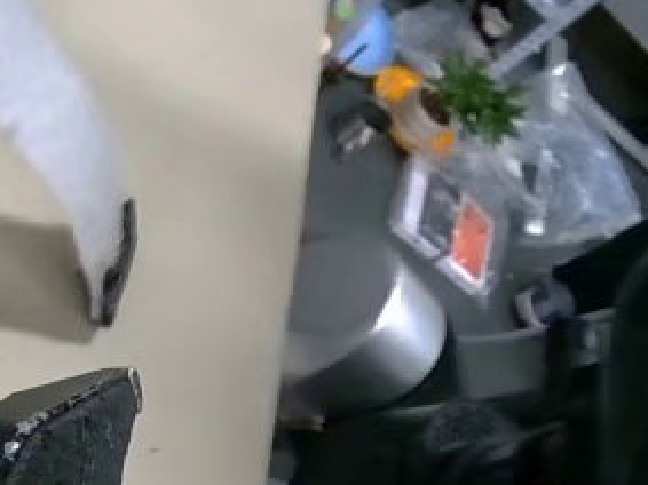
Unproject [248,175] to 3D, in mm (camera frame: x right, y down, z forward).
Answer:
(-20, -18, 251)

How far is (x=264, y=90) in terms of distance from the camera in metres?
0.27

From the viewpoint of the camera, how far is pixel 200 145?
9.61 inches

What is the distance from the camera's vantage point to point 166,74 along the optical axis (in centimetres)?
24.9

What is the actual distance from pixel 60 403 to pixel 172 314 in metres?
0.12

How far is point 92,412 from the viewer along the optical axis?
0.302ft

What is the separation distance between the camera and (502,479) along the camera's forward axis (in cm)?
29.3

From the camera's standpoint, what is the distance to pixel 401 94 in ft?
4.90

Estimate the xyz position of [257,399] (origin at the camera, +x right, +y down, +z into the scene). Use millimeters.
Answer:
(-15, 38, 215)

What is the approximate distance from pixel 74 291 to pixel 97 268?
0.01m

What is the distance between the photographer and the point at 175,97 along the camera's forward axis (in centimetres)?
24.7

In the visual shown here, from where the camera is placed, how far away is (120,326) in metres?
0.20

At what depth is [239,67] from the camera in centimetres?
27.0

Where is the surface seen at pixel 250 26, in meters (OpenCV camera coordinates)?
(-0.021, -0.064, 0.282)
